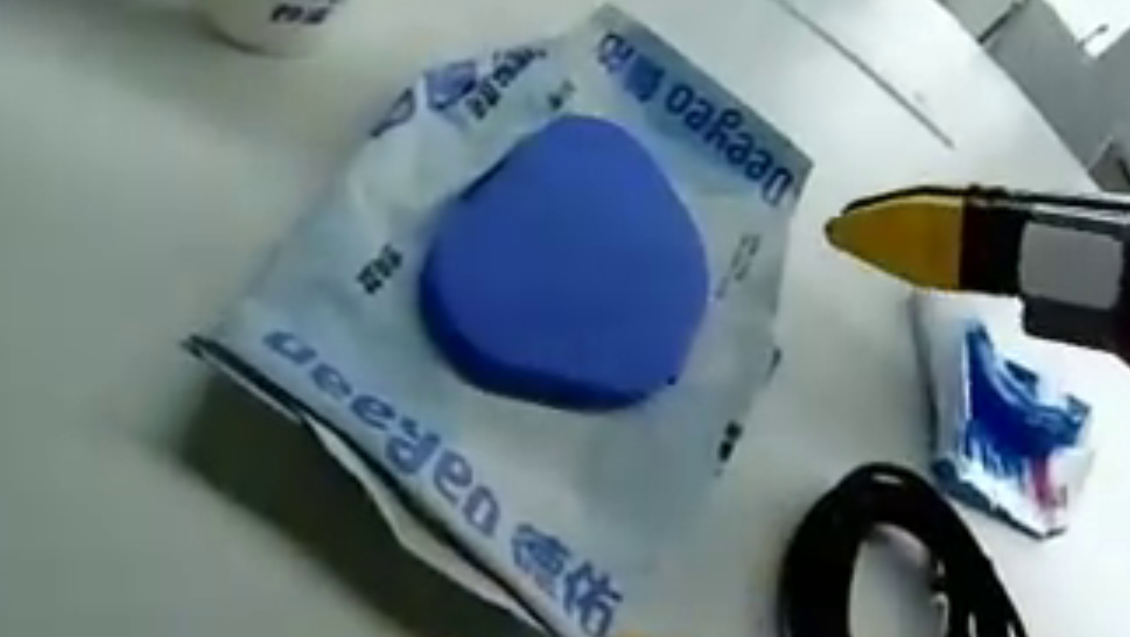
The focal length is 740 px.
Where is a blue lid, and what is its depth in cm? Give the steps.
Position in the image: (561, 292)
Edges: (483, 180), (660, 387)
Span in the image = √((660 - 483)² + (387 - 180)²) = 272 px
Actual span ≈ 7.2 cm
Distance = focal length · actual span / span in the image = 740 · 7.2 / 272 = 19.6 cm
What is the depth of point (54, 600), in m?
0.102
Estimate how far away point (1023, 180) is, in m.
0.643
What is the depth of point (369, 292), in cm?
15.8
